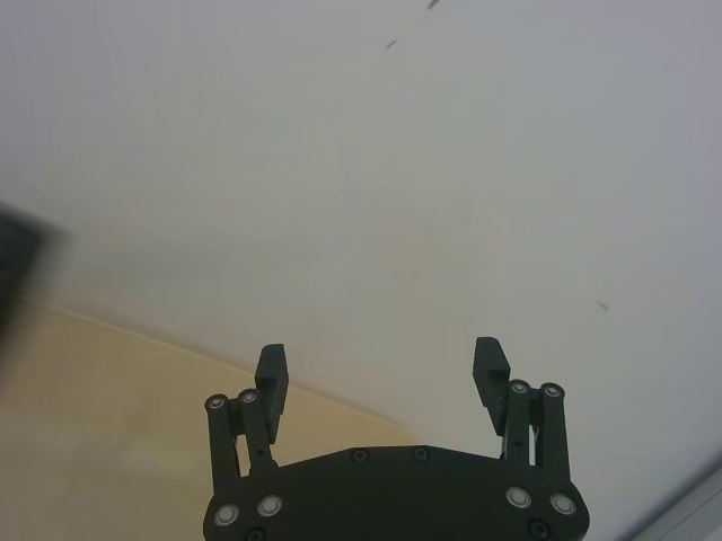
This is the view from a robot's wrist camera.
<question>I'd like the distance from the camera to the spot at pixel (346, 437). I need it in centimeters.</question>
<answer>27.5</answer>
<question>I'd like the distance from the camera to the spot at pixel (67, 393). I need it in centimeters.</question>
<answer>22.6</answer>
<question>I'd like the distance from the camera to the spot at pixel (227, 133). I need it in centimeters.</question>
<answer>19.7</answer>
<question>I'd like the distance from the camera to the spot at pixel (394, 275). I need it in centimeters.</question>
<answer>23.8</answer>
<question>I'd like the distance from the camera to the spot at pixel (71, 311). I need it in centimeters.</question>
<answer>22.4</answer>
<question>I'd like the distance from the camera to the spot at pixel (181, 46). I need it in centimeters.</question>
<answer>17.9</answer>
